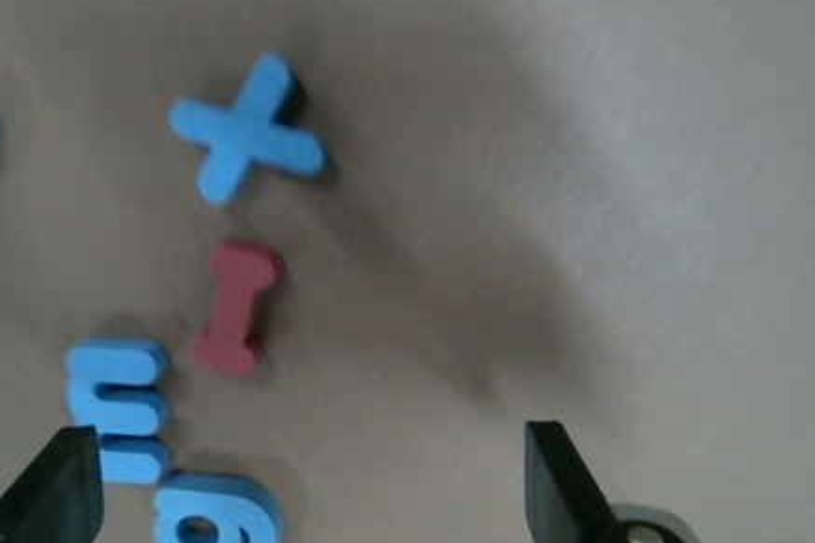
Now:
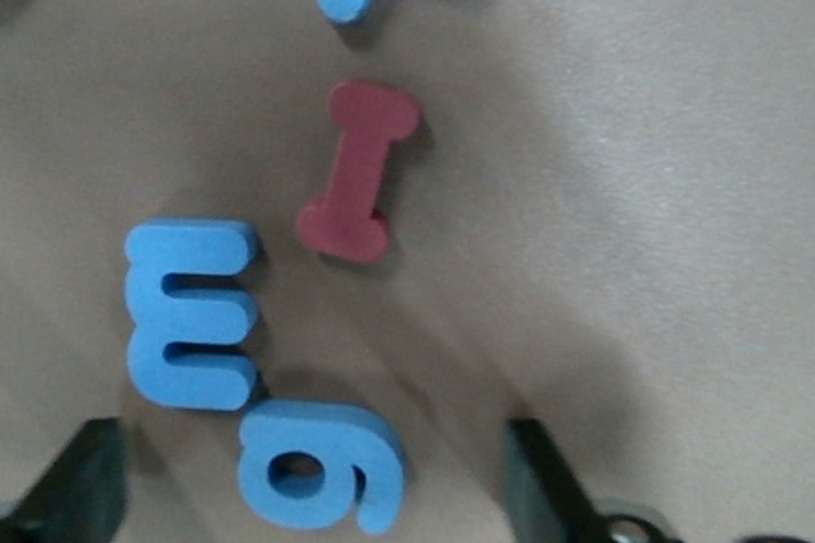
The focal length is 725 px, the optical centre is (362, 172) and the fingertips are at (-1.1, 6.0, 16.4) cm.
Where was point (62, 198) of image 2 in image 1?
[21, 324]
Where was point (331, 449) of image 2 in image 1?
[223, 514]
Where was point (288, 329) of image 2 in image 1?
[192, 421]
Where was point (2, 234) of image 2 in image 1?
out of view
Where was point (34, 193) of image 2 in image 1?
[1, 319]
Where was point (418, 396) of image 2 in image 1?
[293, 472]
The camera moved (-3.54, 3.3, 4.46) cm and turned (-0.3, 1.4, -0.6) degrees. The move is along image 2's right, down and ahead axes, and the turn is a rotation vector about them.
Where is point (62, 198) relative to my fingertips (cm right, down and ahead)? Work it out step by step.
Match in image 1: (21, 324)
Lens distortion: small
Corrected for the turn = (21, 324) rotated by (0.3, -1.4, 0.6) degrees = (-2, 318)
Parallax in y = 318 − 198 = 120 px
Pixels from centre = 318 − 172 = 146 px
Depth = (focal length × move down − pixels from centre × move ahead) ÷ parallax = (725 × 3.3 − 146 × 4.46) ÷ 120 = (2392.5 − 651.16) ÷ 120 = 1741.34 ÷ 120 = 14.5 cm
Right of the camera = (x − centre x) × depth ÷ focal length = (62 − 362) × 14.5 ÷ 725 = -6.0 cm
Down from the camera = (y − centre y) × depth ÷ focal length = (198 − 172) × 14.5 ÷ 725 = 0.5 cm
From the fingertips = (right, down, depth) − fingertips = (-6.0, 0.5, 14.5) − (-1.1, 6.0, 16.4) = (-4.9, -5.5, -1.9) cm
Would closing now pinch that exact spot? no
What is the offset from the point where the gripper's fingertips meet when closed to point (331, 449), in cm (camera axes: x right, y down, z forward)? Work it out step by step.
Match in image 1: (223, 514)
Lens distortion: small
Corrected for the turn = (223, 514) rotated by (0.3, -1.4, 0.6) degrees = (201, 510)
Parallax in x = 201 − 331 = -130 px
Pixels from centre = 201 − 362 = -161 px
Depth = (focal length × move right − pixels from centre × move ahead) ÷ parallax = (725 × (-3.54) − (-161) × 4.46) ÷ (-130) = (-2566.5 − (-718.06)) ÷ (-130) = -1848.44 ÷ (-130) = 14.2 cm
Right of the camera = (x − centre x) × depth ÷ focal length = (331 − 362) × 14.2 ÷ 725 = -0.6 cm
Down from the camera = (y − centre y) × depth ÷ focal length = (449 − 172) × 14.2 ÷ 725 = 5.4 cm
From the fingertips = (right, down, depth) − fingertips = (-0.6, 5.4, 14.2) − (-1.1, 6.0, 16.4) = (0.5, -0.6, -2.2) cm
Would closing now pinch that exact spot? yes
